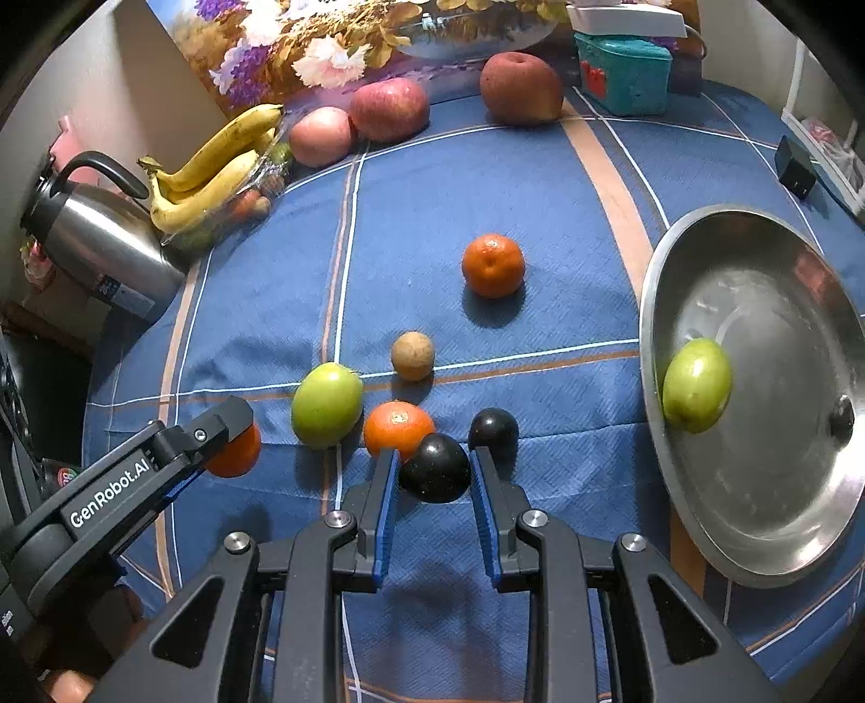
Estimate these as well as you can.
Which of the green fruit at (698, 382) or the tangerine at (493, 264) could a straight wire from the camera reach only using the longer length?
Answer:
the tangerine
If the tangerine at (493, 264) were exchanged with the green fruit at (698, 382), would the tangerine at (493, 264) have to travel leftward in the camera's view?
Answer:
no
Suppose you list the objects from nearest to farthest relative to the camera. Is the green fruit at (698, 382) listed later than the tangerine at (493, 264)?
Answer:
no
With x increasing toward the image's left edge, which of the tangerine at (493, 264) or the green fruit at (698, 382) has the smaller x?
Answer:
the green fruit
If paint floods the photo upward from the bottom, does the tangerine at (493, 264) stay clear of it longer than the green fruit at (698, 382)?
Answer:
yes
